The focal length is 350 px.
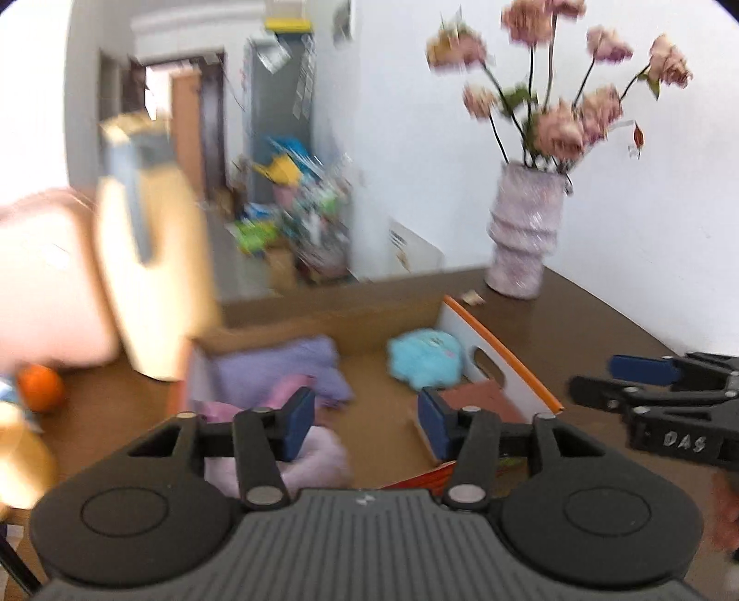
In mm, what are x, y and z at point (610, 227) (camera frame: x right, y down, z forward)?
(510, -171, 580)

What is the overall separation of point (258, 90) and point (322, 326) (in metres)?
2.779

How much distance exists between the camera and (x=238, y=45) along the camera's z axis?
3.160 m

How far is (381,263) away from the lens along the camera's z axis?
1.764 m

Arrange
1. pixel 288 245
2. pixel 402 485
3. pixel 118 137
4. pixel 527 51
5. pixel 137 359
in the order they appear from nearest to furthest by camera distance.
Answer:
pixel 402 485 → pixel 118 137 → pixel 137 359 → pixel 527 51 → pixel 288 245

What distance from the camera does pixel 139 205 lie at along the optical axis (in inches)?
10.03

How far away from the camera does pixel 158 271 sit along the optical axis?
320 mm

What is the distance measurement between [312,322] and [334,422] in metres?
0.119

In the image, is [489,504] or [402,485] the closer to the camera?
[489,504]

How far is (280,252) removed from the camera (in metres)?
2.103

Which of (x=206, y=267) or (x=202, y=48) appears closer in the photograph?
(x=206, y=267)

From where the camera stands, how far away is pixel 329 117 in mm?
2197

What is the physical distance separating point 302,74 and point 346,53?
86.3cm

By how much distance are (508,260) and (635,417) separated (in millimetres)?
515

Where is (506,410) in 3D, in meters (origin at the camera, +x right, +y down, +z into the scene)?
(0.143, 0.104, 0.325)

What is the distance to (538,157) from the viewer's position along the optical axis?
47.6 centimetres

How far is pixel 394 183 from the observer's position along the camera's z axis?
1503mm

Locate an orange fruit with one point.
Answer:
[40, 387]
